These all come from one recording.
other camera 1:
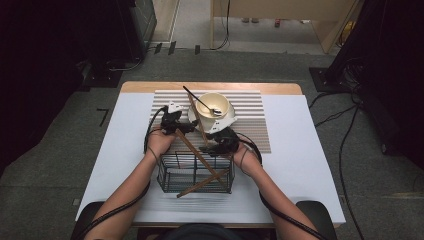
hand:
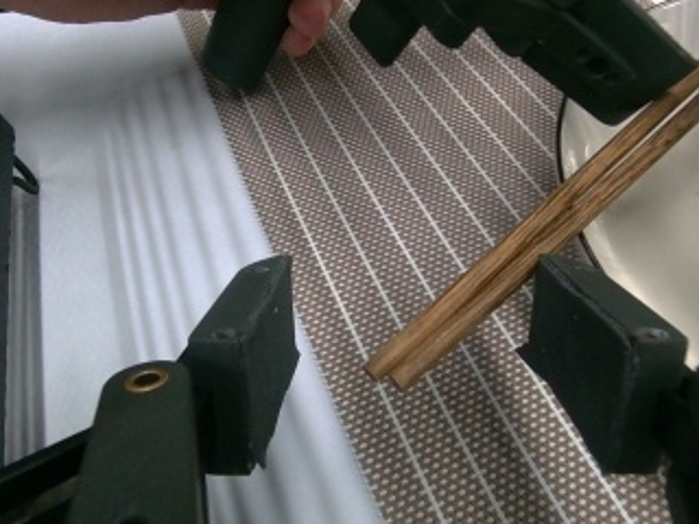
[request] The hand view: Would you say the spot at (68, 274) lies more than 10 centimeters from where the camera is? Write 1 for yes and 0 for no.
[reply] 1
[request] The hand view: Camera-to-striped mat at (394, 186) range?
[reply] The depth is 16.2 centimeters.
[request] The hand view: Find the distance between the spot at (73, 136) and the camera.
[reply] Close to 19.2 centimeters.
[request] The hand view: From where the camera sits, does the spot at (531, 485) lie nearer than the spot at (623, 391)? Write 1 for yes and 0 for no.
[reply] 0
